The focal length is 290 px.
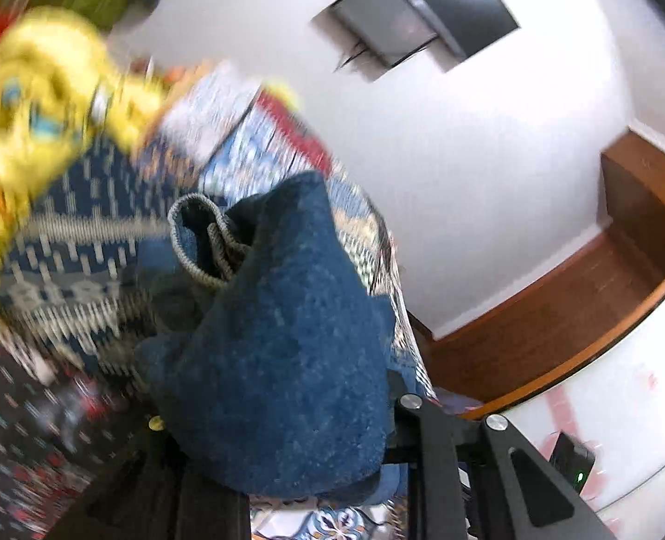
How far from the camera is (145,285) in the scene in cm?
20.4

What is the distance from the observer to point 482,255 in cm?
185.4

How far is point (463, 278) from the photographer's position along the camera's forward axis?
2.01 m

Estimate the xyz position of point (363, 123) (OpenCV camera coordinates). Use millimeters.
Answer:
(152, -719, 1255)

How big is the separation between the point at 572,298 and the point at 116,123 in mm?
2523

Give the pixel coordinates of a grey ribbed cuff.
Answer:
(198, 237)

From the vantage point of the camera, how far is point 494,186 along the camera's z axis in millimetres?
1475

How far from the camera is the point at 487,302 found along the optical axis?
2179 mm

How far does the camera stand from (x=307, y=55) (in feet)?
3.32

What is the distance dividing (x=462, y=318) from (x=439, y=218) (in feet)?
3.58

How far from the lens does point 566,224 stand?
164.1cm

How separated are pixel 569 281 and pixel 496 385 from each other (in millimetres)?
1015

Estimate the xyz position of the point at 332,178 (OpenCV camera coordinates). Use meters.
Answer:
(0.001, -0.212, 0.634)

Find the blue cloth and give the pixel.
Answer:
(277, 362)

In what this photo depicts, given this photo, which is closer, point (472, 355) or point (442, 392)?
point (442, 392)

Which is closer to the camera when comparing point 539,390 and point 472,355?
point 539,390

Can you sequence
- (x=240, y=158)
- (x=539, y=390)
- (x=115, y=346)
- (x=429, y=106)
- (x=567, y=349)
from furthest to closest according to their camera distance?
1. (x=567, y=349)
2. (x=429, y=106)
3. (x=539, y=390)
4. (x=240, y=158)
5. (x=115, y=346)

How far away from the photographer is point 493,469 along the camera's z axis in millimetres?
49

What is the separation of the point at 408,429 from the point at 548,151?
195.9 centimetres
